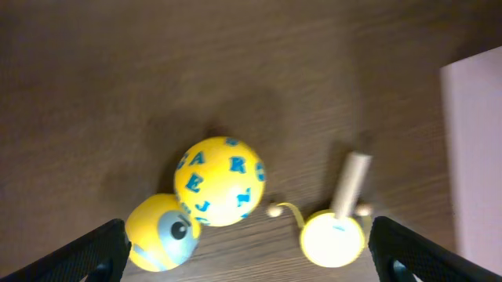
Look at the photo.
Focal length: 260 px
Query: tcp to the face ball seen at 162,231 along the approach axis, how far
1. 6.1 centimeters
2. 1.8 centimeters
3. 3.3 centimeters
Result: 1
Query: Which way is the face ball seen at 162,231 from the fingertips, left or right, and how far?
1. 6.2 centimeters right
2. 6.2 centimeters left
Result: 2
